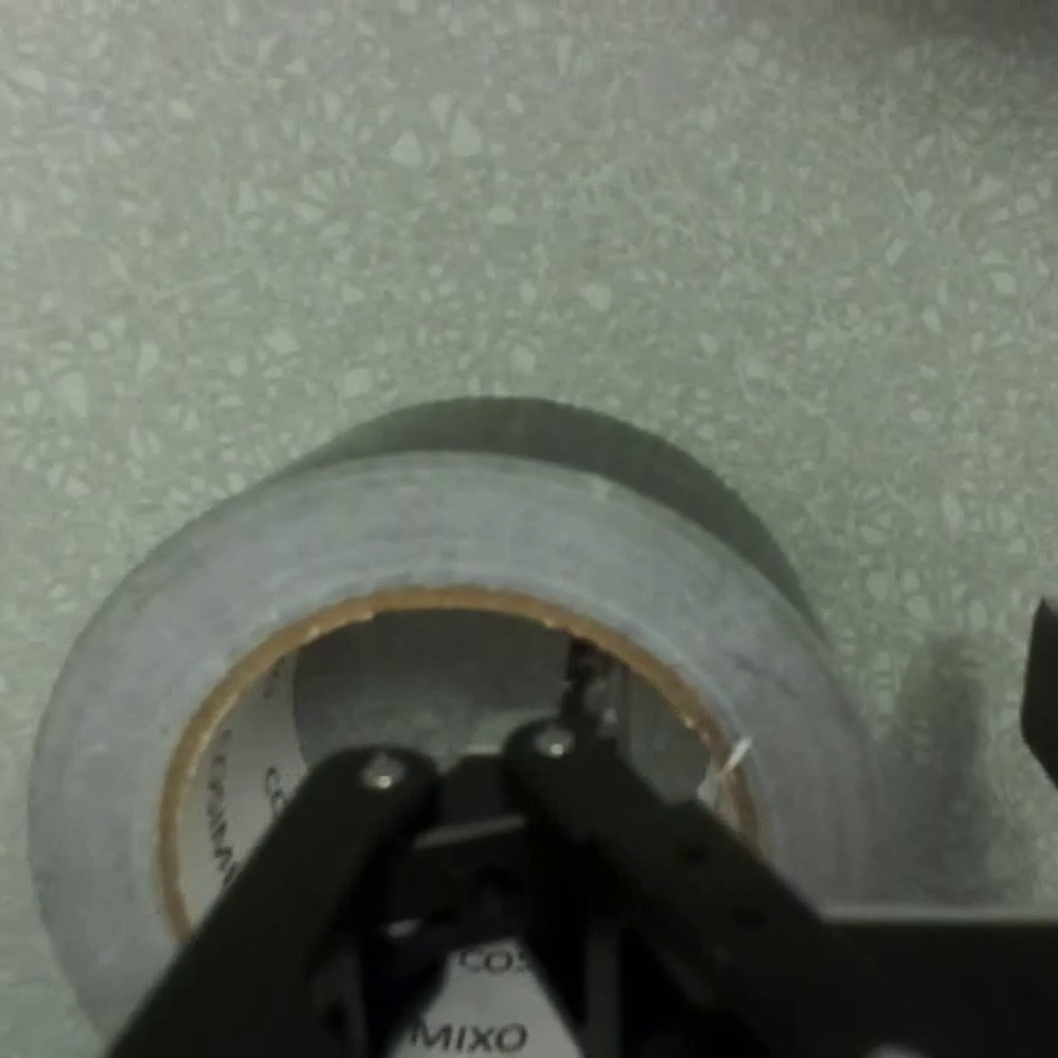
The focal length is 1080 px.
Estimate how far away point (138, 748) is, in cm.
14.4
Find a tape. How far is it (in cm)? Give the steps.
Pixel: (360, 612)
Endpoints: (33, 763), (813, 621)
Apparent size = sqrt((813 - 33)**2 + (763 - 621)**2) = 793 px
Physical size ~ 10.6 cm
Depth = focal length * physical size / apparent size = 1080 * 10.6 / 793 = 14.4 cm
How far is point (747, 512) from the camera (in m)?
0.179
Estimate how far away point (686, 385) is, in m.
0.182
